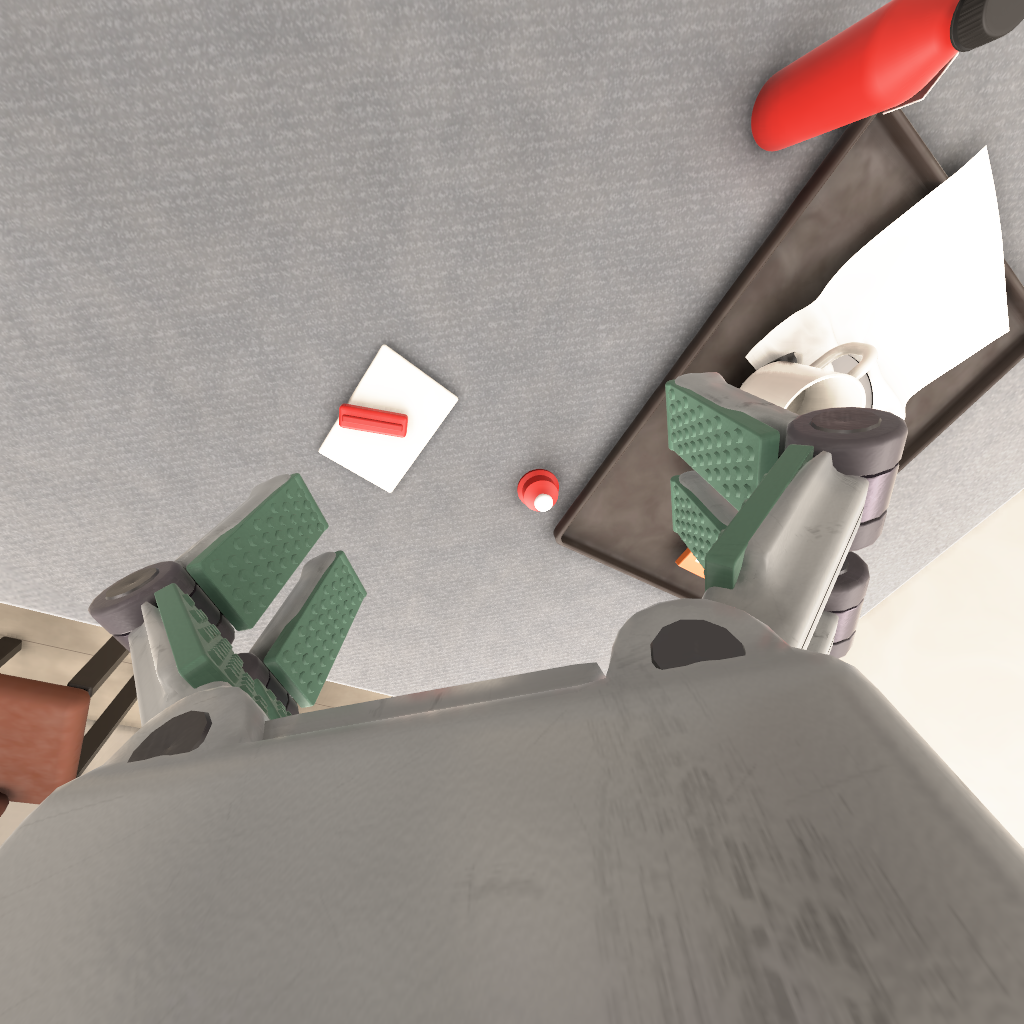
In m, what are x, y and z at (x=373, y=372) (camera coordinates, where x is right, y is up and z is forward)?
(-0.139, 0.140, 0.405)

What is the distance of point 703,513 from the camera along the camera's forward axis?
0.107 m

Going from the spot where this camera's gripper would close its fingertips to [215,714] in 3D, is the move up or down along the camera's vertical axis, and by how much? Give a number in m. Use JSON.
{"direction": "down", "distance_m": 0.026}

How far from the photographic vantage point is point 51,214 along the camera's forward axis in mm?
322

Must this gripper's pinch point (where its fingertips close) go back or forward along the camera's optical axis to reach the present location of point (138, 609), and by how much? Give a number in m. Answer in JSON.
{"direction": "back", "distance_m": 0.052}

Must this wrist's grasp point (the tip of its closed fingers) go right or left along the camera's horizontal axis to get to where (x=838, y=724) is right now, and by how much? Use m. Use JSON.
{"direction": "right", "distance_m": 0.028}

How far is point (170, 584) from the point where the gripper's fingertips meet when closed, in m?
0.081

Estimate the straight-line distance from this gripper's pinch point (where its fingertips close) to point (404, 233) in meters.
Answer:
0.344

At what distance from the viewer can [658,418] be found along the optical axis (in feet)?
1.542

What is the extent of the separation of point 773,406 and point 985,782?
2.262 meters

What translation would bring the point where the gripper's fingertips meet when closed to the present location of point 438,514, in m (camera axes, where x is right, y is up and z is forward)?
(-0.087, -0.006, 0.375)

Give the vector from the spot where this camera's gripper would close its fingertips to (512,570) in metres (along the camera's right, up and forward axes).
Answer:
(0.006, -0.085, 0.435)

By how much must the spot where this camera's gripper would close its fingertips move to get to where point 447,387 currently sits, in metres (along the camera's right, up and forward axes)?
(-0.063, 0.129, 0.298)

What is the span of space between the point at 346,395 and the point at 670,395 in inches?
15.27

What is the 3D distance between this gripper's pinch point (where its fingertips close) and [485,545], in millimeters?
411

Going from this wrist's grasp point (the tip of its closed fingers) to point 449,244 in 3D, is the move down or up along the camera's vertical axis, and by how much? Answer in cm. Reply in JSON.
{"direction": "up", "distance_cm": 23.9}

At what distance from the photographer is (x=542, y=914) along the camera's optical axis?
0.024 meters

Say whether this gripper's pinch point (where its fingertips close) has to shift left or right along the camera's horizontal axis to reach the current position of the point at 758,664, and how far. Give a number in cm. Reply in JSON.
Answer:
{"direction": "right", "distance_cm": 2.6}

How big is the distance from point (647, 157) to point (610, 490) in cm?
32.4

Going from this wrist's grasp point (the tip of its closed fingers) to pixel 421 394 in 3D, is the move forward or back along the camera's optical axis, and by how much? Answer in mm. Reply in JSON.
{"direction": "forward", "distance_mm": 293}
